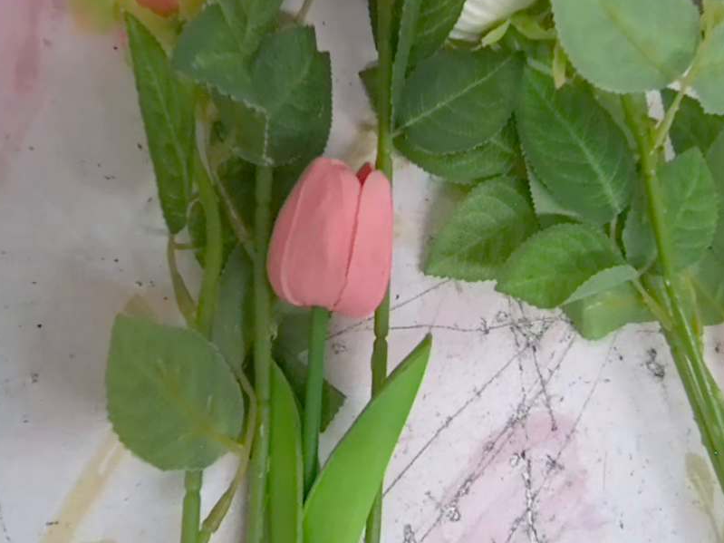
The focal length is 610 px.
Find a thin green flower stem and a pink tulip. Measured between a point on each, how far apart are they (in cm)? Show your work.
Thin green flower stem: at (261, 339), depth ~ 18.8 cm
Pink tulip: at (333, 222), depth ~ 17.3 cm
Difference in the image plane ~ 4.0 cm
Depth difference = 18.8 - 17.3 = 1.5 cm
Straight-line distance = sqrt(difference in the image plane**2 + depth difference**2) = sqrt(4.0**2 + 1.5**2) = 4.3 cm
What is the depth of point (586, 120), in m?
0.225
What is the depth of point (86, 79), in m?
0.186
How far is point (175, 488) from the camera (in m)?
0.186
